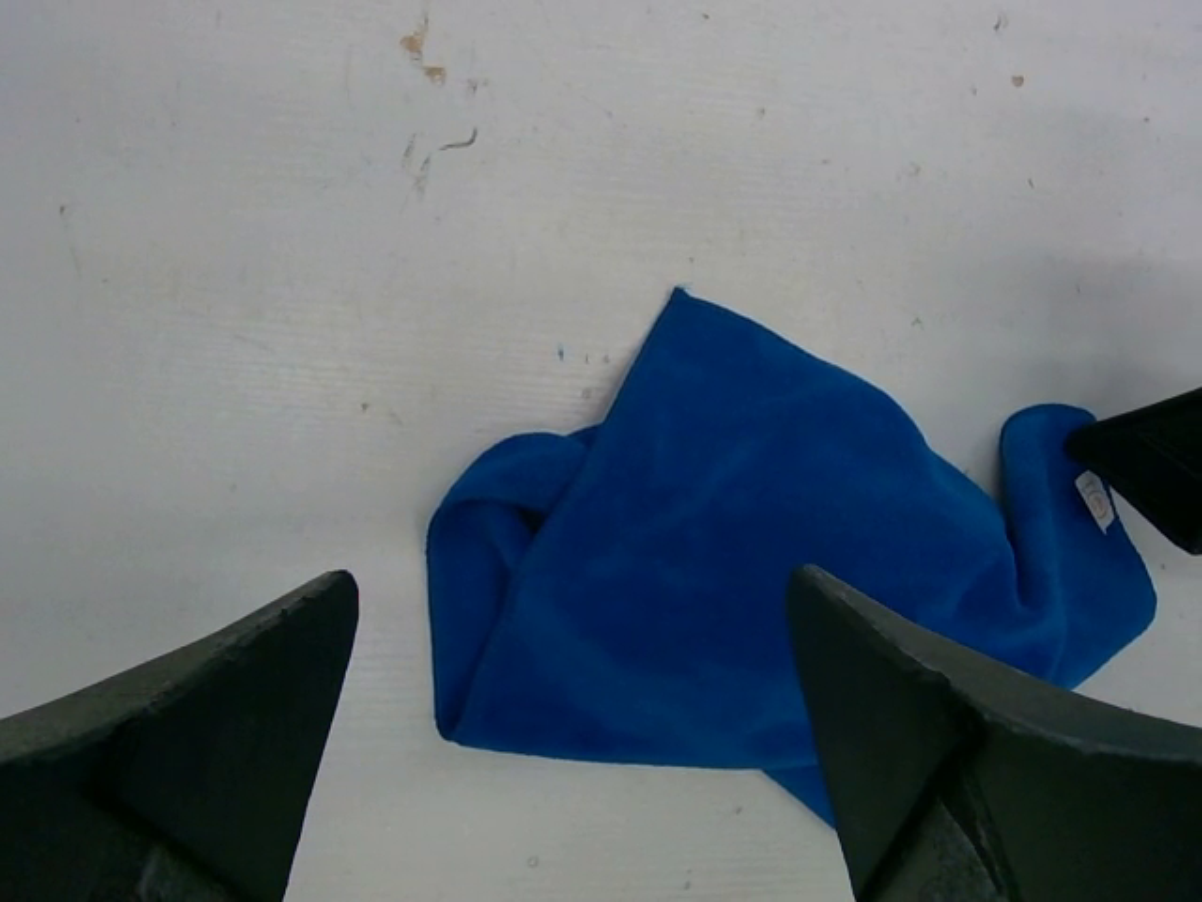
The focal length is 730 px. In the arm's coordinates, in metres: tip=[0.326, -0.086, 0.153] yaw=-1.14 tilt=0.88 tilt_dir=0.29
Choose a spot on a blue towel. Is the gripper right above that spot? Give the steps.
Blue towel: at (615, 559)
Spot straight below the gripper: (528, 531)
Error right in the picture ≈ 0.032 m
Error up in the picture ≈ -0.010 m
Picture right, in the arm's axes = (cos(yaw), sin(yaw)) = (cos(-1.14), sin(-1.14)) = (0.418, -0.909)
Picture up, in the arm's axes = (-sin(yaw), cos(yaw)) = (0.909, 0.418)
Move = error right * picture right + error up * picture up = 0.032 * (0.418, -0.909) + (-0.010) * (0.909, 0.418) = (0.004, -0.033) m
Target = tip + move = (0.326, -0.086) + (0.004, -0.033) = (0.330, -0.119) m
Length of the move = sqrt(0.004^2 + (-0.033)^2) = 0.033 m
Lined up (within 0.02 m)? 0.033 >= 0.02, so no
